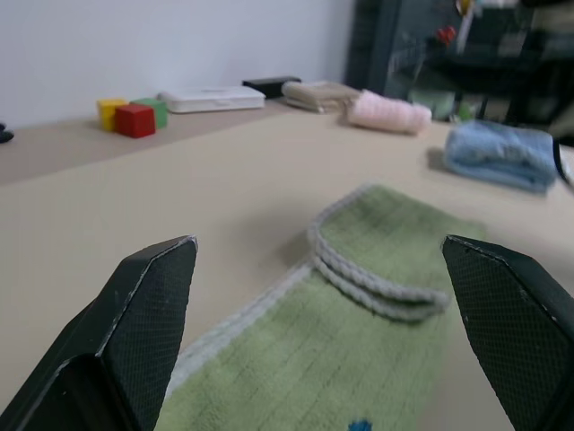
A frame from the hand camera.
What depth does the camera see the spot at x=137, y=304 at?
2.6 inches
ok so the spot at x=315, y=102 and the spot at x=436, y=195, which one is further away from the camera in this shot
The spot at x=315, y=102
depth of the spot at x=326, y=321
8.6 inches
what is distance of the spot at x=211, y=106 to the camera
27.0 inches
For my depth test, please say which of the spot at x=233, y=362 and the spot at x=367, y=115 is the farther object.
The spot at x=367, y=115
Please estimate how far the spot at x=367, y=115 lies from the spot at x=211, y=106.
11.8 inches
